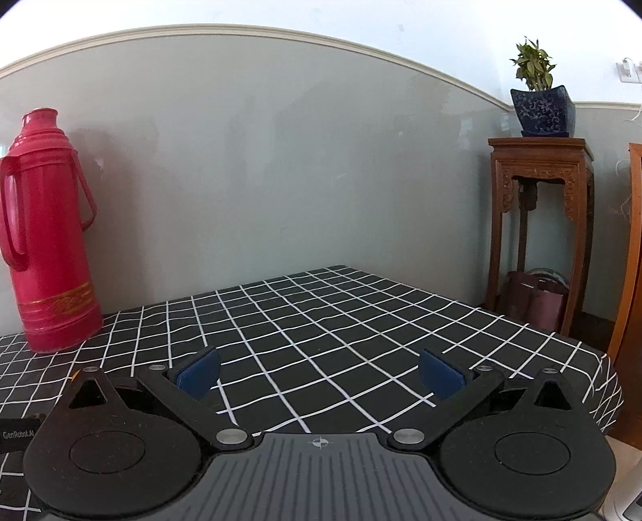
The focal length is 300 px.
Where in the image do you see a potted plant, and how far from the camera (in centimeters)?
(543, 107), 59.9 centimeters

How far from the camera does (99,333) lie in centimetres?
34.4

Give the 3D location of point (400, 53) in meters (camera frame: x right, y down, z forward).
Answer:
(0.224, -0.587, 0.679)

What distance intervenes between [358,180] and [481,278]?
2.042 feet

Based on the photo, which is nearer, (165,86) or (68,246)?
(68,246)

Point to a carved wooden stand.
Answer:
(542,162)

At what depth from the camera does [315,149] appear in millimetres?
594

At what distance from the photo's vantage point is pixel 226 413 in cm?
20.7

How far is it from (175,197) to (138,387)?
18.80 inches

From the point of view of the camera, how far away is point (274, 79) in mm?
527

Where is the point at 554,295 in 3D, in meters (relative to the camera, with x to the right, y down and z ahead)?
(0.659, 0.087, 0.659)

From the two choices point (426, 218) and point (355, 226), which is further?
point (426, 218)

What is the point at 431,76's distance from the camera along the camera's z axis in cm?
72.8

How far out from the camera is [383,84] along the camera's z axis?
25.73 inches

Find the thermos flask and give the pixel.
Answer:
(46, 240)

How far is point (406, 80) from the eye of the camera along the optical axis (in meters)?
0.69

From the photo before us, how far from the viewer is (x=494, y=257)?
0.80m

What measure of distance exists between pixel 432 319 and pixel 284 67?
1.810ft

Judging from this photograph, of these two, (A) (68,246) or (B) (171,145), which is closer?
(A) (68,246)

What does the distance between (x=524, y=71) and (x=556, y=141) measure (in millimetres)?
309
